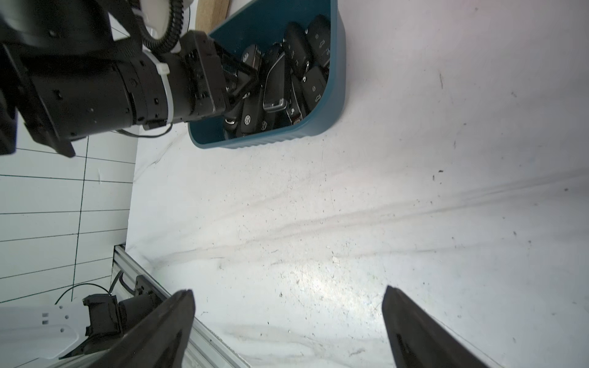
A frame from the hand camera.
Fingertips to the black car key @ (297, 49), what's the distance, in cm? Roughly is fine. Say it as you would aloud.
Twenty-seven centimetres
